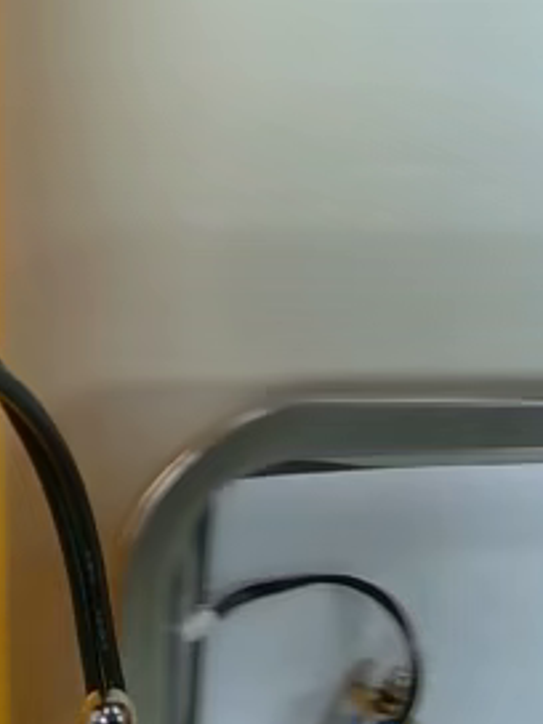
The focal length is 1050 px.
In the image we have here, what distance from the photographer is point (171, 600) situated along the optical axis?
0.22 metres

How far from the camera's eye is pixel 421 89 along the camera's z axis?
8.86 inches

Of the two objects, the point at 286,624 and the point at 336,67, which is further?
the point at 286,624

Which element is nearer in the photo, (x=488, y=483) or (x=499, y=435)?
(x=499, y=435)

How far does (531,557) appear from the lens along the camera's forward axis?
0.860 feet

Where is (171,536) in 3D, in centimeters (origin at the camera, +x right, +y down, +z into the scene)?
(-1.9, 3.4, 20.2)

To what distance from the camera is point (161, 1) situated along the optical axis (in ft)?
0.67

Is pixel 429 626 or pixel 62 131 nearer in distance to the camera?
pixel 62 131

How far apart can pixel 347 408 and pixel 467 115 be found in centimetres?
7.1

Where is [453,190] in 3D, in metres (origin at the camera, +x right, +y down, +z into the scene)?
(0.038, -0.037, 0.233)

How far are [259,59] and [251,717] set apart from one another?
150 mm

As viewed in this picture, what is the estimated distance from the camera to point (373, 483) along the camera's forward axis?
0.24m

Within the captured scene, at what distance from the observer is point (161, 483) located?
0.20 meters

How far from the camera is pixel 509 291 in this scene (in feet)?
0.80

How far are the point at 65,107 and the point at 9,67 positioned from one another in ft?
0.04

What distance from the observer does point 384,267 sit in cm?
23.3
